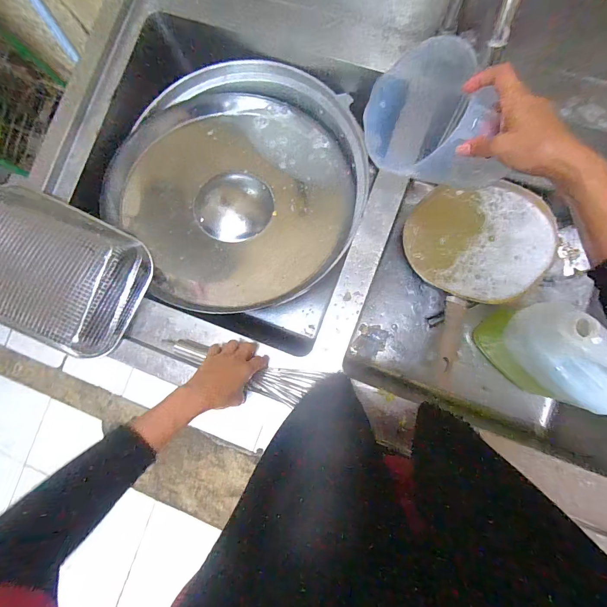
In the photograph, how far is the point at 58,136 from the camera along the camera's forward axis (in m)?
0.590

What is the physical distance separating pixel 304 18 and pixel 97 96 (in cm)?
42.1

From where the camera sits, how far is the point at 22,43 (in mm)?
1157

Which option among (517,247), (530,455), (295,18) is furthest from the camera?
(517,247)

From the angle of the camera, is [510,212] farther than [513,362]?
Yes

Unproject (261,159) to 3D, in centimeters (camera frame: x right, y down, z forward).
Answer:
(-8.7, -29.9, 69.3)

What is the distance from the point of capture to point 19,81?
50.26 inches

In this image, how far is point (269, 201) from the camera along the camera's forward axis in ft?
2.200

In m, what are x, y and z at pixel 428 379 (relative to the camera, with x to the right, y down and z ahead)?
(0.305, 0.186, 0.811)

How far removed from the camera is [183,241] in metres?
0.623

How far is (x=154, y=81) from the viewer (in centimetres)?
65.0

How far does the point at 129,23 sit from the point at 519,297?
94.9cm

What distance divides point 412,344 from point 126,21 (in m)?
0.885

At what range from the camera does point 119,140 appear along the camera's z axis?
0.632 m

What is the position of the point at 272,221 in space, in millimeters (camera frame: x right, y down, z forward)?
(-62, -163, 660)

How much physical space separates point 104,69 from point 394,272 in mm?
719

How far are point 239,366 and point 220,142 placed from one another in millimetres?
494

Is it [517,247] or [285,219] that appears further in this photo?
[517,247]

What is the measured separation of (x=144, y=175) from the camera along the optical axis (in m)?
0.639

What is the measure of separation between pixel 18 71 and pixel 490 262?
1760 mm

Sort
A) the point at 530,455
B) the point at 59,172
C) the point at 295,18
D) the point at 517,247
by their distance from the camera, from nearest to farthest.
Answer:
the point at 530,455 → the point at 59,172 → the point at 295,18 → the point at 517,247

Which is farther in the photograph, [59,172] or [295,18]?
[295,18]

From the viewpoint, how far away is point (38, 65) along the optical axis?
1.274 meters
